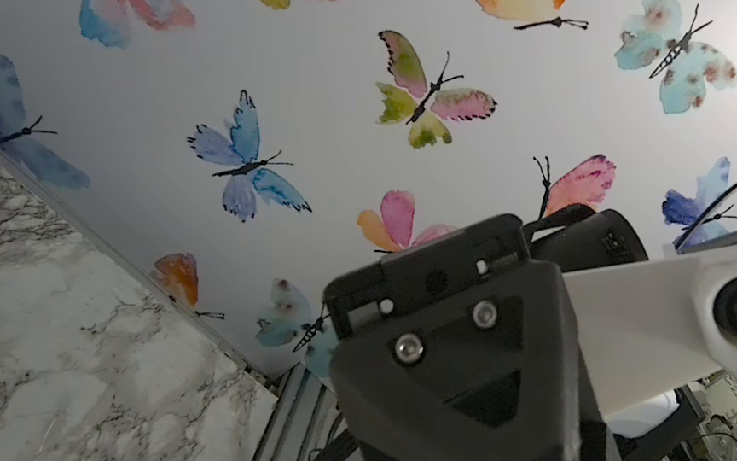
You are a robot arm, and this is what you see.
Question: distance camera the spot at pixel x=84, y=173
[cm] Leave out the unit.
Answer: 76.9

Question: What's the z-distance of the spot at pixel x=90, y=59 from the camera (cm)? Leave out the unit.
Answer: 71.1

Question: What distance is the spot at pixel x=542, y=100 from the camera at (cm)? Leave out the unit.
Answer: 63.1

Question: Quick one: depth of the spot at pixel x=595, y=115 (cm)? Leave out the unit.
Answer: 62.3

Question: the depth at the spot at pixel x=34, y=314 (cm)? Leave out the unit.
Answer: 62.5

Question: camera to the spot at pixel x=523, y=265 distance pls
[cm] Leave out the unit.
Answer: 15.2

Question: distance camera the spot at pixel x=240, y=230
[cm] Leave out the unit.
Answer: 76.8

